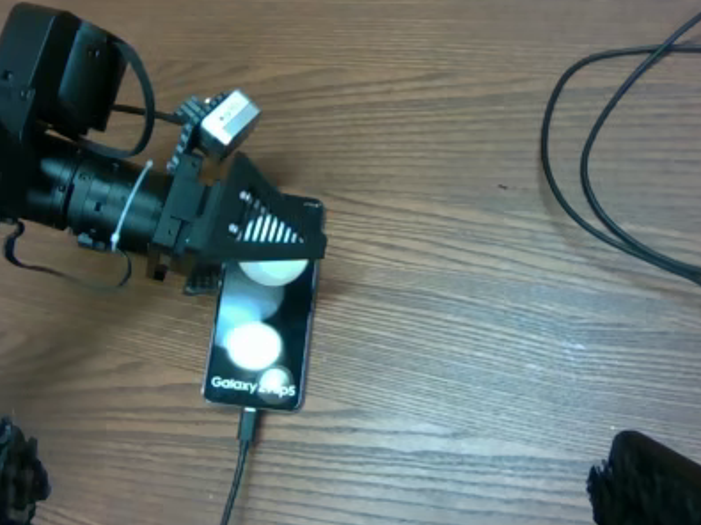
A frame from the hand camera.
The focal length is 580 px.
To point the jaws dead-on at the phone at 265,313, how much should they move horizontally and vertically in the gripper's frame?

Left: 4.9 centimetres; down: 14.9 centimetres

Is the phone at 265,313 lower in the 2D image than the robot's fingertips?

No

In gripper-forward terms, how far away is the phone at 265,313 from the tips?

~29.5 centimetres

